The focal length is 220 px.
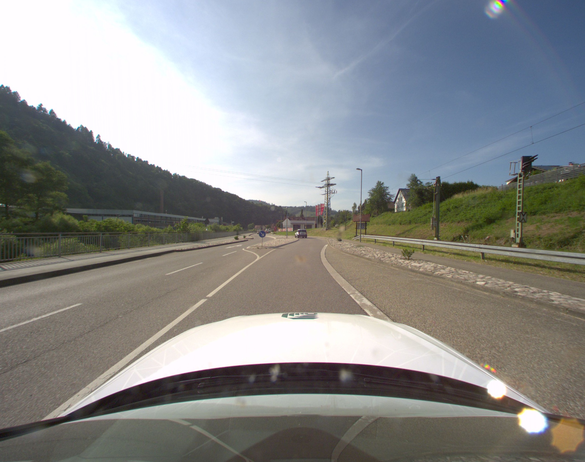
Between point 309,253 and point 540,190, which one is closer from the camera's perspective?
point 309,253

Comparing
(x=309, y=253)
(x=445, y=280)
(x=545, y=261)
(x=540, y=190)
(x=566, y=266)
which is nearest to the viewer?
(x=445, y=280)

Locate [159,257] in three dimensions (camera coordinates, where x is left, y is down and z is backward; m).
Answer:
(8.11, 1.64, -12.89)

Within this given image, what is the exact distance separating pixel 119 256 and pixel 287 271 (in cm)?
1010

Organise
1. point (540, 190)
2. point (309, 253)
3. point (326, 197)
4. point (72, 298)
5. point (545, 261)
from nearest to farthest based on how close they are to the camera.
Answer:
point (72, 298) < point (545, 261) < point (309, 253) < point (540, 190) < point (326, 197)

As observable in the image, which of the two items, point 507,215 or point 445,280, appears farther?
point 507,215

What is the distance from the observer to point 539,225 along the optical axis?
1817 centimetres

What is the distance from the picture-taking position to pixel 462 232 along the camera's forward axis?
83.2 ft

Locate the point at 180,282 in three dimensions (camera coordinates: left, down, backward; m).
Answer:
(3.45, 1.54, -6.52)

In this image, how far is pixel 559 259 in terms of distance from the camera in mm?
6396

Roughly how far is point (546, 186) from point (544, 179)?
149 inches

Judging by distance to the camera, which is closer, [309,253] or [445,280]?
[445,280]

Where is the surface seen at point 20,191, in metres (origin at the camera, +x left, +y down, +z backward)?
(74.74, -10.12, -59.29)

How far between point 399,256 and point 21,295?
13164 millimetres

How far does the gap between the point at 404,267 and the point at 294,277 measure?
416cm

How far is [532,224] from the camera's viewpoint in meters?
19.1

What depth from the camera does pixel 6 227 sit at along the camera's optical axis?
34.6 meters

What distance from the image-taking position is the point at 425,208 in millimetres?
48105

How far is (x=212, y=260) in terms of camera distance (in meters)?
11.1

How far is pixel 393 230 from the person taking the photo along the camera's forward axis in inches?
1968

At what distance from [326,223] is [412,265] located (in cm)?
4114

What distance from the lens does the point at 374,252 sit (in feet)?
41.4

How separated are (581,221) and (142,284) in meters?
26.7
